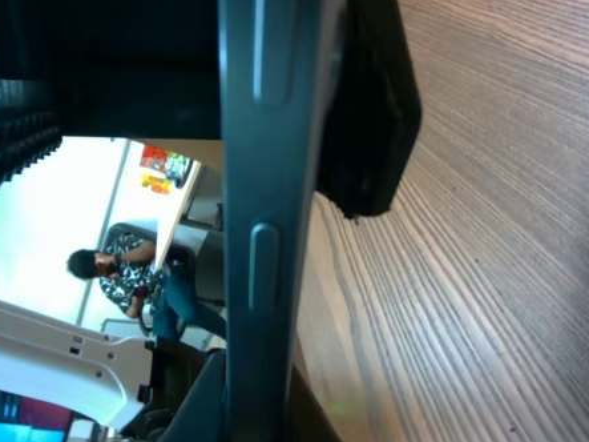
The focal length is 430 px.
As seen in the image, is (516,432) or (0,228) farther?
(0,228)

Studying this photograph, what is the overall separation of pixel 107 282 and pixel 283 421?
118.40 inches

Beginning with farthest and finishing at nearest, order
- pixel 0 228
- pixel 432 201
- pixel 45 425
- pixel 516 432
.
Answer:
pixel 0 228, pixel 45 425, pixel 432 201, pixel 516 432

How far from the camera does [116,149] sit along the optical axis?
8.406 ft

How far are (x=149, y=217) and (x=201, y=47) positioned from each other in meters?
2.803

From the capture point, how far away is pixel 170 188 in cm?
232.3

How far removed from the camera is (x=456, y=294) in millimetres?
297

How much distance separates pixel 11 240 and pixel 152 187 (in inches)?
43.30

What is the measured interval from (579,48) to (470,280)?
15.0cm

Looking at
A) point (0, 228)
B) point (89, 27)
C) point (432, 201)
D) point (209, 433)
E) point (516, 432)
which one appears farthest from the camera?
point (0, 228)

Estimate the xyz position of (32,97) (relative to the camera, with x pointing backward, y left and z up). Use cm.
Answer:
(-8.3, 5.4, 2.5)

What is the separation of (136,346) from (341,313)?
189 millimetres

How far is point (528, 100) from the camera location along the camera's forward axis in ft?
0.936

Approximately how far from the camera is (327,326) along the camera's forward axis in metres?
0.430

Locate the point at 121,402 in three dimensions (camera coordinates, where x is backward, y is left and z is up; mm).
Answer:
(-338, 140, -147)

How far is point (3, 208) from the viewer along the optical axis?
2.550 m

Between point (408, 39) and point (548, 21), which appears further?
point (408, 39)

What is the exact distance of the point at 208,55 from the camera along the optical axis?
4.34 inches

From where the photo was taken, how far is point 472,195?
30.7 cm

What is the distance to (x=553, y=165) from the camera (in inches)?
10.16

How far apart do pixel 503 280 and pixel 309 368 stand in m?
0.234

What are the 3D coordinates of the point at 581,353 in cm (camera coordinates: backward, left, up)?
(-22.1, -13.8, -6.4)

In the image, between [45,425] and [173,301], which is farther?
[173,301]
